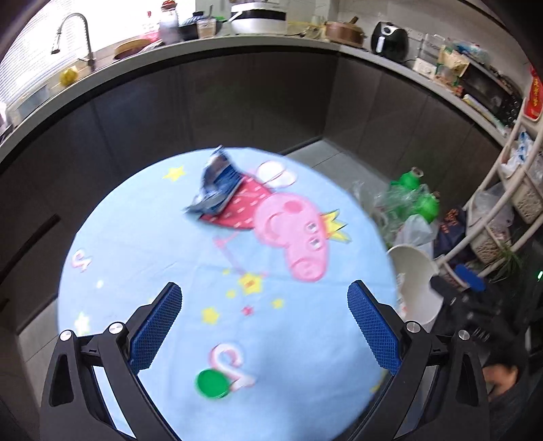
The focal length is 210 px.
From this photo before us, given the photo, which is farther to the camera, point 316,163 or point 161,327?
point 316,163

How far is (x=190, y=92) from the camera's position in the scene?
2.093 feet

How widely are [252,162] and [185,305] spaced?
0.29 metres

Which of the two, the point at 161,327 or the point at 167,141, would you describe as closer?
the point at 161,327

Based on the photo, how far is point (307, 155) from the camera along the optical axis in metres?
1.38

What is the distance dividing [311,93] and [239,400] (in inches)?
55.12

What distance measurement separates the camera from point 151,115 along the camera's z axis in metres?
0.60

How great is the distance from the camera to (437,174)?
2.996 ft

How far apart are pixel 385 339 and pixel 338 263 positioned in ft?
0.72

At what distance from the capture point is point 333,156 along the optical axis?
54.92 inches

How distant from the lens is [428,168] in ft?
3.11

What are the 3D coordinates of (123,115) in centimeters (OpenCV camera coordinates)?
(-49.3, -38.9, 51.5)

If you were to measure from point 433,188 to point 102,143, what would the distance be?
1.70 metres

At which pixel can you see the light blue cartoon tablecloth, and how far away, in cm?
(142, 237), 28.8 cm

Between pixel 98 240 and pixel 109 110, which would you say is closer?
pixel 98 240

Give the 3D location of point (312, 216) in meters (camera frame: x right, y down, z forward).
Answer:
(0.073, -0.019, 0.325)

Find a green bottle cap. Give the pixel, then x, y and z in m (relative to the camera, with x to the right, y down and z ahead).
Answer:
[212, 383], at (-0.059, 0.172, 0.178)

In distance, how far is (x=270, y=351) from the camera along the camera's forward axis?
20.9cm

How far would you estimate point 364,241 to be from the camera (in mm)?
300

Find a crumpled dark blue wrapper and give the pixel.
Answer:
(217, 187)
